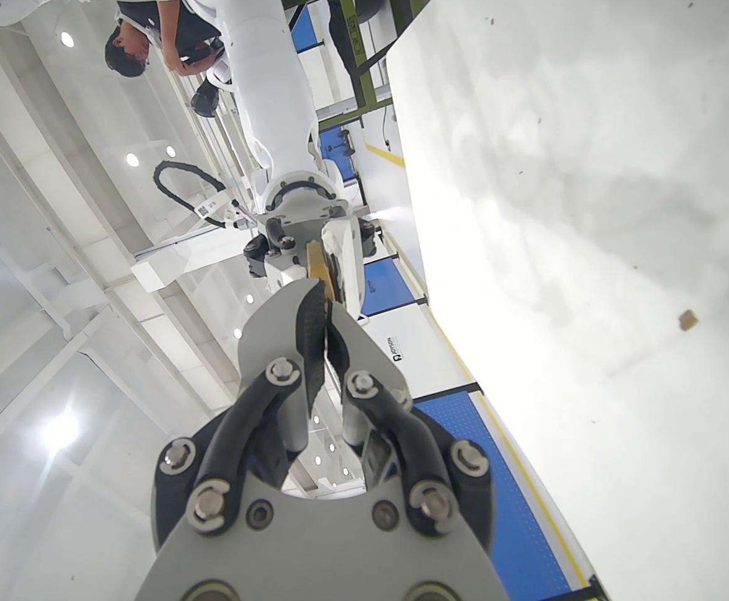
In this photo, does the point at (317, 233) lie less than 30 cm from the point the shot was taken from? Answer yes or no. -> yes
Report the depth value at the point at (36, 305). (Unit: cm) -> approximately 213.1 cm
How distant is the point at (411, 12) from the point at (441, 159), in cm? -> approximately 145.3 cm
